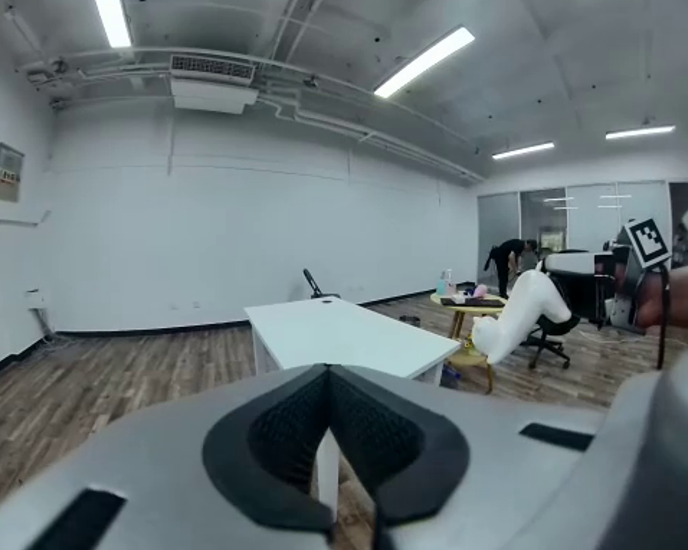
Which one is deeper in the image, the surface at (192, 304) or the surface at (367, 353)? The surface at (192, 304) is farther.
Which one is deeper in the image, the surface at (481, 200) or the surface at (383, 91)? The surface at (481, 200) is farther.
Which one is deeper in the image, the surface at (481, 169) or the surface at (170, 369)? The surface at (481, 169) is farther.
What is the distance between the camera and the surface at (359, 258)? About 3.78 m from the camera.
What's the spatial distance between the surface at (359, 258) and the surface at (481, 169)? Just about 4.53 m.
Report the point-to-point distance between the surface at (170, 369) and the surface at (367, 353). Straight line: 2.07 m.
